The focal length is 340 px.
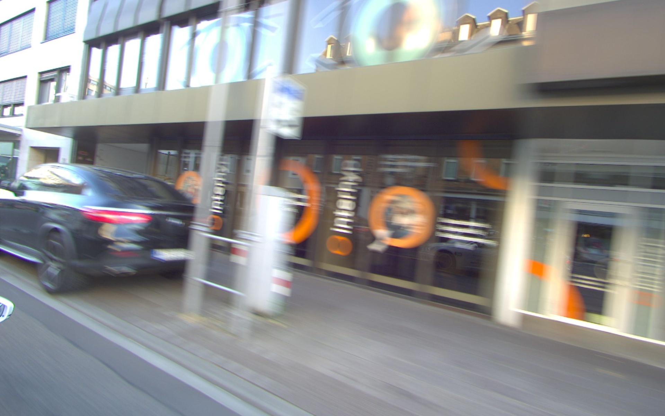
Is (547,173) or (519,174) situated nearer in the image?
(519,174)

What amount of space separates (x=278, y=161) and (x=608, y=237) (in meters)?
12.5

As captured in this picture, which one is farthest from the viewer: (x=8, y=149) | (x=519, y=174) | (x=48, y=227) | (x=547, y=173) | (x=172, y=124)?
(x=8, y=149)

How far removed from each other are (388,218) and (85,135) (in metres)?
13.3

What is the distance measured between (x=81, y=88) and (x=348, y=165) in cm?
1258

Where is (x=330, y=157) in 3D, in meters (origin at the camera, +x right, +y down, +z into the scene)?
(-0.08, -1.28, 7.63)

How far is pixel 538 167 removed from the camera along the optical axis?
22.8 ft

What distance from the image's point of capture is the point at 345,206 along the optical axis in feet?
23.8

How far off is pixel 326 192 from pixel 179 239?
11.6 ft

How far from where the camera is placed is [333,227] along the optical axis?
8.03 metres

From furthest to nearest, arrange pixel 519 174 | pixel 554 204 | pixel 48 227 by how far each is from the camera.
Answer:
pixel 554 204 → pixel 519 174 → pixel 48 227

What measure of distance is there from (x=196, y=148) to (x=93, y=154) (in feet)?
20.7

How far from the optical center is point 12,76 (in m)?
17.2

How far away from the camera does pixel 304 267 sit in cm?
856

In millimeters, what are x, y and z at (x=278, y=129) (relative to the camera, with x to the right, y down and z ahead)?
(-755, -1151, 4674)

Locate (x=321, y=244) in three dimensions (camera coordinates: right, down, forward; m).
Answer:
(-0.28, 0.59, 7.76)

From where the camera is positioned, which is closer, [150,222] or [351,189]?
[150,222]

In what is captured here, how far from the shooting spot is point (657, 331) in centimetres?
575

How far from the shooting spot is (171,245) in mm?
4838

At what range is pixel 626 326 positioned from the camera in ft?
19.6

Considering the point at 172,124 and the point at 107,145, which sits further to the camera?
the point at 107,145

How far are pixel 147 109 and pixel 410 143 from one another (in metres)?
6.45

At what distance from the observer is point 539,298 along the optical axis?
6648 millimetres
